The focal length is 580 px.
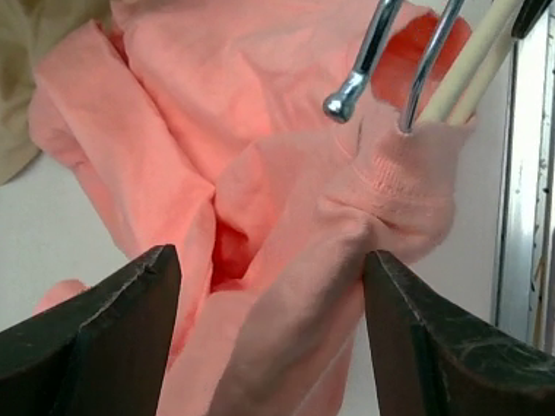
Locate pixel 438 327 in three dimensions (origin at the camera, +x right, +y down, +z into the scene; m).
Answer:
(0.026, 0.019, 0.092)

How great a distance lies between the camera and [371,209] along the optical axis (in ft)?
0.52

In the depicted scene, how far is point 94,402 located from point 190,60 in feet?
1.03

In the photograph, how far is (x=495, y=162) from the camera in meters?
0.41

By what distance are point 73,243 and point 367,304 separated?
1.356ft

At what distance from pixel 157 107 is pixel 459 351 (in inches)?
14.07

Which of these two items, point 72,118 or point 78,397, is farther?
point 72,118

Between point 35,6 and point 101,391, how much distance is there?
483 mm

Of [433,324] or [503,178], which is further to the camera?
[503,178]

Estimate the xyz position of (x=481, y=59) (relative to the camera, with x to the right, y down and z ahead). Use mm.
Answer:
(59, -43, 164)

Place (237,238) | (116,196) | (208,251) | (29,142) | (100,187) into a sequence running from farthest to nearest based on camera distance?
(29,142), (100,187), (116,196), (237,238), (208,251)

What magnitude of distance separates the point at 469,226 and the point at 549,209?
0.06 m

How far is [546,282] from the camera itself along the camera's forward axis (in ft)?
1.33

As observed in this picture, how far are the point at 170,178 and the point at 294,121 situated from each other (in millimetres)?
101

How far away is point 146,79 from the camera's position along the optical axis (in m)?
0.41

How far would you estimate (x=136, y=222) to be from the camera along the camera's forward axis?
15.34 inches

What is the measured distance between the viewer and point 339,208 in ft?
0.53

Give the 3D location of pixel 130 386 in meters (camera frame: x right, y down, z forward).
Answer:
(-0.029, 0.035, 0.113)

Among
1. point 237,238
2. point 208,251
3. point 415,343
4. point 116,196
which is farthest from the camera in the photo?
point 116,196

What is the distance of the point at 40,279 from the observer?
0.53 m

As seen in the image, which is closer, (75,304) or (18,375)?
(18,375)

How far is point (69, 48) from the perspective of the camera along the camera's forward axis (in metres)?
0.44

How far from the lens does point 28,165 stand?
526 mm
